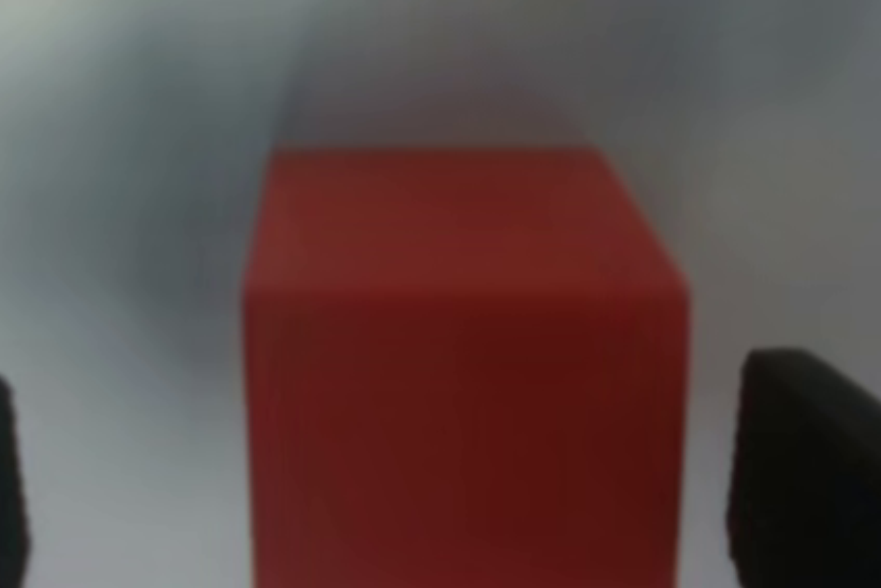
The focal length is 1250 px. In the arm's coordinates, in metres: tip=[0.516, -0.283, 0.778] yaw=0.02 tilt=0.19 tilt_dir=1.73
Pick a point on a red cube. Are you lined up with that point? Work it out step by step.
Red cube: at (466, 366)
Spot straight below the gripper: (364, 435)
Gap right in the image ≈ 0.007 m
Gap up in the image ≈ 0.013 m
Image right, in the arm's axes = (cos(yaw), sin(yaw)) = (cos(0.02), sin(0.02)) = (1.000, 0.020)
Image up, in the arm's axes = (-sin(yaw), cos(yaw)) = (-0.020, 1.000)
Move = gap right × image right + gap up × image up = 0.007 × (1.000, 0.020) + 0.013 × (-0.020, 1.000) = (0.007, 0.013) m
Target = tip + move = (0.516, -0.283) + (0.007, 0.013) = (0.523, -0.270) m
Distance to move = √(0.007² + 0.013²) = 0.015 m
Lined up (within 0.02 m)? 0.015 < 0.02, so yes
